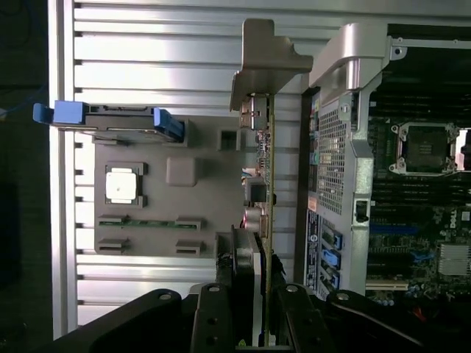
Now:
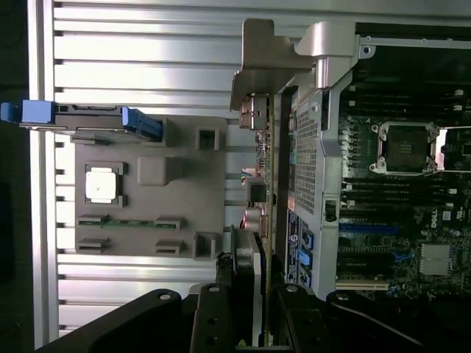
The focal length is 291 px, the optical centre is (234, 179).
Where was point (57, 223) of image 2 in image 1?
[76, 223]
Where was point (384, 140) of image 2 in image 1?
[404, 141]
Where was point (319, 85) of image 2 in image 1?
[350, 86]
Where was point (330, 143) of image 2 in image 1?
[360, 143]
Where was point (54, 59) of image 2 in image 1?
[74, 60]
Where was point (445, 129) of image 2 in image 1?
[465, 129]
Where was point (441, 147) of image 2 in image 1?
[461, 147]
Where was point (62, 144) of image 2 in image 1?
[81, 144]
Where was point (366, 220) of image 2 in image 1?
[386, 221]
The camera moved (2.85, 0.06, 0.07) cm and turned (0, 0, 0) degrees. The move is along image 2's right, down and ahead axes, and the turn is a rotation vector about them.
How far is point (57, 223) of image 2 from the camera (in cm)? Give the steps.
Match in image 1: (76, 223)
Lens distortion: small
Corrected for the turn = (76, 223) rotated by (0, 0, 0) degrees = (76, 223)
Shift in x = 76 − 57 = 19 px
Pixels from centre = 76 − 234 = -158 px
Depth = (focal length × move right − pixels from centre × move ahead) / shift = (291 × 2.85 − (-158) × 0.07) / 19 = (829.35 − (-11.06)) / 19 = 840.41 / 19 = 44.2 cm
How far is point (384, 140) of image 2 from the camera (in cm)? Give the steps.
Match in image 1: (404, 141)
Lens distortion: small
Corrected for the turn = (404, 141) rotated by (0, 0, 0) degrees = (404, 141)
Shift in x = 404 − 384 = 20 px
Pixels from centre = 404 − 234 = 170 px
Depth = (focal length × move right − pixels from centre × move ahead) / shift = (291 × 2.85 − 170 × 0.07) / 20 = (829.35 − 11.9) / 20 = 817.45 / 20 = 40.9 cm
